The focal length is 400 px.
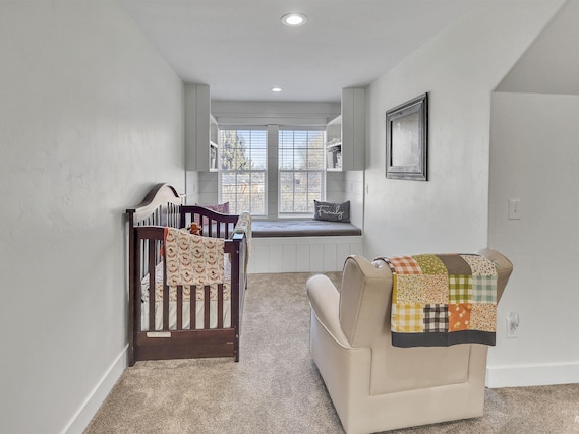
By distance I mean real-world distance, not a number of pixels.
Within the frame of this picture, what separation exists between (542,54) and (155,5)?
2214mm

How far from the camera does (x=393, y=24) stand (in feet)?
9.17

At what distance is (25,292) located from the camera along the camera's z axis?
1.45m

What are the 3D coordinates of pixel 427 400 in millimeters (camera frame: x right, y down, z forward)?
(654, 871, 1913)

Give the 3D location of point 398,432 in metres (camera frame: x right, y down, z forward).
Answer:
(0.51, 1.02, 1.91)

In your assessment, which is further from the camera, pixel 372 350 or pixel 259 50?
pixel 259 50

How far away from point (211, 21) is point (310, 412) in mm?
2510

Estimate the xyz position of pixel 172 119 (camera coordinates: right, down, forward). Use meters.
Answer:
(-1.19, -0.99, 4.07)

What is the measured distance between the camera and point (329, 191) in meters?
6.03

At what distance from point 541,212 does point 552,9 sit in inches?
42.1

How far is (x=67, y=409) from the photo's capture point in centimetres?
178

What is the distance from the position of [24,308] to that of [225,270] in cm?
152

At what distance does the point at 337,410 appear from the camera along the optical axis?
1.99 meters

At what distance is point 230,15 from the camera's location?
2.62 m

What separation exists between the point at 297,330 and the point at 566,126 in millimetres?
2265

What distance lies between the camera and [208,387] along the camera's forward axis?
91.6 inches

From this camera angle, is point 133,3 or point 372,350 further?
point 133,3

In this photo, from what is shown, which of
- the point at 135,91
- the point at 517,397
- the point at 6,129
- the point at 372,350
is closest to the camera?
the point at 6,129

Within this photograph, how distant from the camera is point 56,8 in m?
1.67

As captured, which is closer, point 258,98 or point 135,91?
point 135,91

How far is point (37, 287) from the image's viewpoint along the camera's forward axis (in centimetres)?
153

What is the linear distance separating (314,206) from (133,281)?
361 centimetres

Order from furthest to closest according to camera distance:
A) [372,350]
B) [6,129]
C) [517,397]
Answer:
[517,397] → [372,350] → [6,129]
